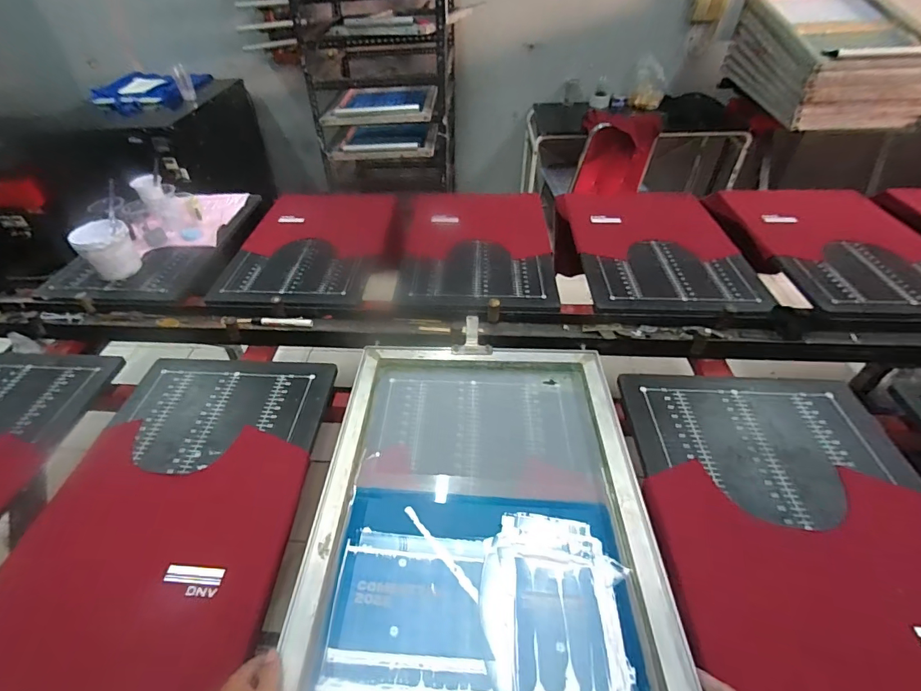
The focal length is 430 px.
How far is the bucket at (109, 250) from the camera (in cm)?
116.8
